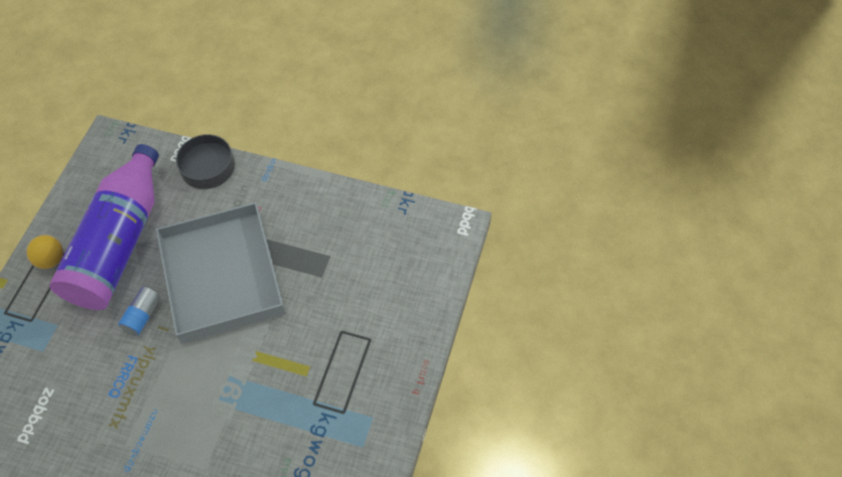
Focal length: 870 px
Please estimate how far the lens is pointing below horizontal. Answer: 60°.
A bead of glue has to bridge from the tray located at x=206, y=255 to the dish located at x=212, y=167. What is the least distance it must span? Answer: 5.3 cm.
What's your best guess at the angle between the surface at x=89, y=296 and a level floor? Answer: 90°.
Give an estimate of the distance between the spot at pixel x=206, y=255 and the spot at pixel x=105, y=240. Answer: 11.6 cm.
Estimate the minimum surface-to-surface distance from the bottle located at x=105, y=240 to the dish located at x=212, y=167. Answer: 2.0 cm.
